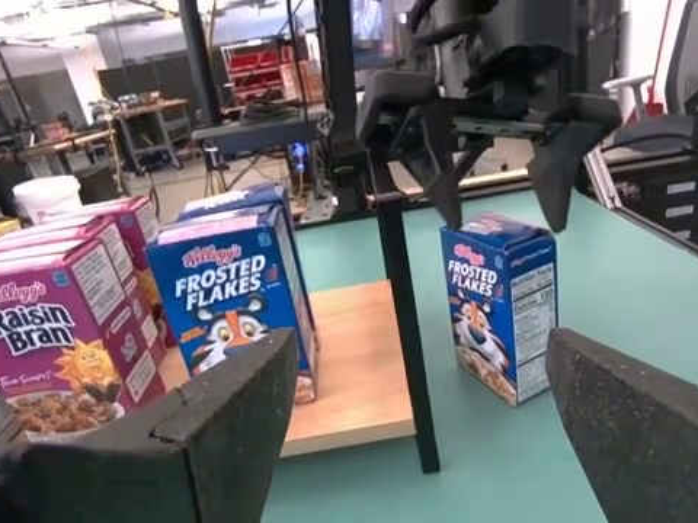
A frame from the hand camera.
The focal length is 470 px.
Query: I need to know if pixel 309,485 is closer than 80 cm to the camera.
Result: yes
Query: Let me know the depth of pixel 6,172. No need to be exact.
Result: 368 cm
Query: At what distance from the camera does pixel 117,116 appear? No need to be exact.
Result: 410 cm
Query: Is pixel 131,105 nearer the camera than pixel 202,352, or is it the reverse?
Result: pixel 202,352
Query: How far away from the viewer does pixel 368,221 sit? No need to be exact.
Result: 76 cm
